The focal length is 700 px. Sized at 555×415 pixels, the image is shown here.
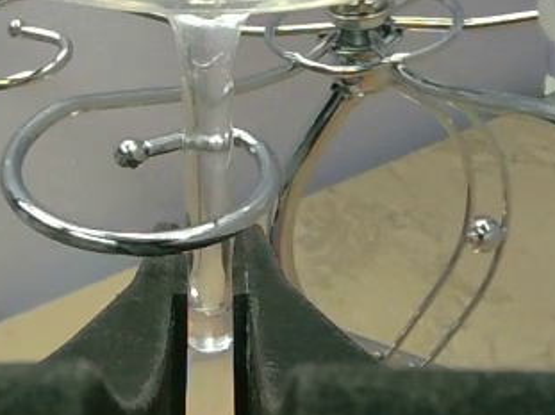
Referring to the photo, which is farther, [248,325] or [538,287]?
[538,287]

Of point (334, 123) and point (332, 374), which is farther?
point (334, 123)

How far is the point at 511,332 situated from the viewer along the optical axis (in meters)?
0.514

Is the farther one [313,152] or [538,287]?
[538,287]

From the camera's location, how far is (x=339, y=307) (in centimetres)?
55.8

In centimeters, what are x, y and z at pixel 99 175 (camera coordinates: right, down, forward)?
(-16.2, -2.9, 62.6)

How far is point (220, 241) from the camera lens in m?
0.123

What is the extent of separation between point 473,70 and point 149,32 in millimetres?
359

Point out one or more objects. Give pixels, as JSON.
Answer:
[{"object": "chrome wine glass rack", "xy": [134, 195]}]

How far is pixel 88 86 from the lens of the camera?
1.910 feet

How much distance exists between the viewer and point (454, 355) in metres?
0.505

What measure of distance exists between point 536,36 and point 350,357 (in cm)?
76.0

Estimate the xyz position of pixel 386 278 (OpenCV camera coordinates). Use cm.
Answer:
(8.6, 5.6, 57.5)

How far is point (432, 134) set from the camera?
756 millimetres

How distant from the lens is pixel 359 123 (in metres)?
0.713

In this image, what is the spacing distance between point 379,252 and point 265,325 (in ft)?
1.696

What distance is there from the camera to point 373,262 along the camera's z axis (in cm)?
59.2

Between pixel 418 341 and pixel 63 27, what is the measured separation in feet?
1.202
